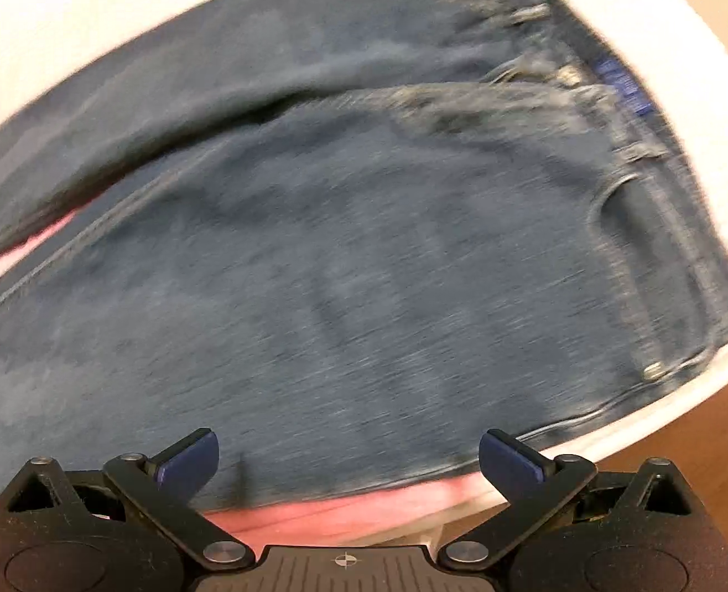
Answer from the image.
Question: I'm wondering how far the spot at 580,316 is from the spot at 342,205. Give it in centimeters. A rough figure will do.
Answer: 13

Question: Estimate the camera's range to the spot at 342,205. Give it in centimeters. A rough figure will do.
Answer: 21

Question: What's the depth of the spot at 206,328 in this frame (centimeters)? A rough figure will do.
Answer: 19

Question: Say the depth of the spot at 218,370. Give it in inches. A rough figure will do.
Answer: 7

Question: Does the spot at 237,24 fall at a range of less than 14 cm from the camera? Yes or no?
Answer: no

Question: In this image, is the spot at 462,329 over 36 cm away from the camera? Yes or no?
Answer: no

